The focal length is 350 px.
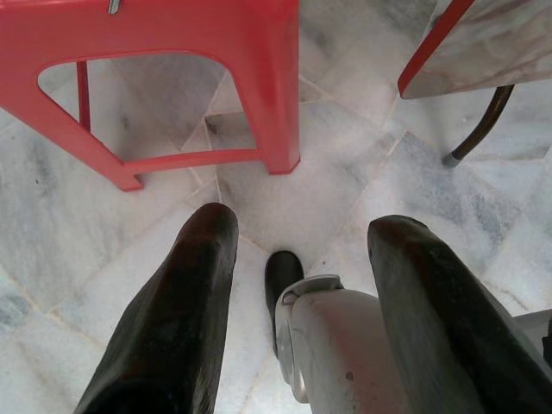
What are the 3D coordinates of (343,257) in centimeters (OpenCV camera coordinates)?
(12.1, 9.0, 64.2)

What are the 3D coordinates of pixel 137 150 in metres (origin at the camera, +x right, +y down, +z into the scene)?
(-0.259, -0.107, 0.647)

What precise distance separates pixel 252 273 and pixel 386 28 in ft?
1.766

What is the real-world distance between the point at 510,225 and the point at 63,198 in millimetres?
833

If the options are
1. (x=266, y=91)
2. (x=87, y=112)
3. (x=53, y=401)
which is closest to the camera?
(x=266, y=91)

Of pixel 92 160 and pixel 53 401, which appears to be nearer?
pixel 92 160

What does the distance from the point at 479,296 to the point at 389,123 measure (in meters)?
0.649

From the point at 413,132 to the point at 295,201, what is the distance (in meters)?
0.263

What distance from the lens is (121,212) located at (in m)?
0.637

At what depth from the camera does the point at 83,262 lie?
0.629 m

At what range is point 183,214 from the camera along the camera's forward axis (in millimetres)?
639

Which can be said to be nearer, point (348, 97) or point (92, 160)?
point (92, 160)

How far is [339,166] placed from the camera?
654 mm

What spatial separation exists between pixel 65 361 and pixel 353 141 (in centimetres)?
65.4

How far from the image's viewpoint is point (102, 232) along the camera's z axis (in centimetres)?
63.3

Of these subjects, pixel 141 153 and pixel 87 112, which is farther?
pixel 141 153

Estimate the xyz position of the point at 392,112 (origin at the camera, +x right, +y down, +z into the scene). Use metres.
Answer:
(0.220, -0.183, 0.665)

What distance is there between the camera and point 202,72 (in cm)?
65.6

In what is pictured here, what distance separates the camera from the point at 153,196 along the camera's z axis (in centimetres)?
64.0

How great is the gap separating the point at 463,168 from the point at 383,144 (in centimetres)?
16.0

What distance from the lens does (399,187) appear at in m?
0.655

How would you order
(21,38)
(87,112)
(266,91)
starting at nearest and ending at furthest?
1. (21,38)
2. (266,91)
3. (87,112)

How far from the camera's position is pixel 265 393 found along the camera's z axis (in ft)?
2.020
